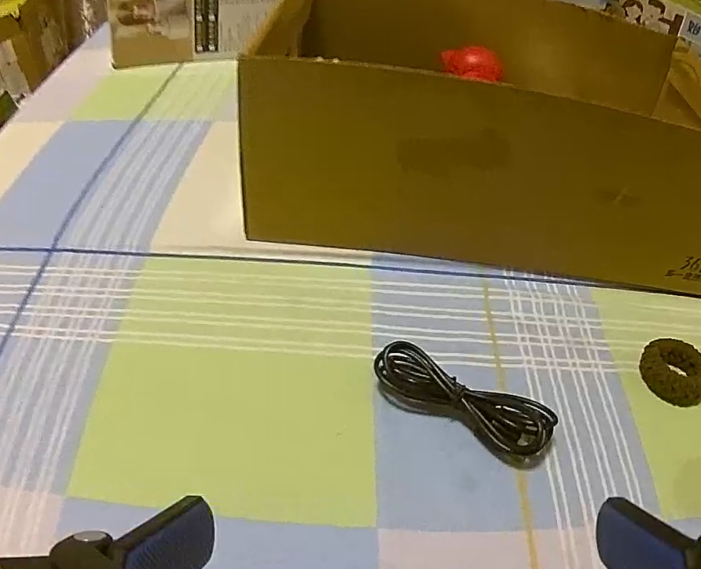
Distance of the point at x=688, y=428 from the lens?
31.2 cm
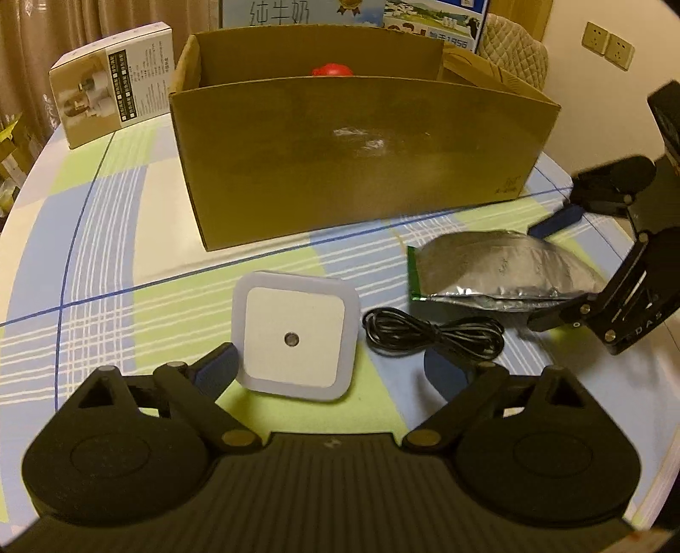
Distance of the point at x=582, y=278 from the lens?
20.7 cm
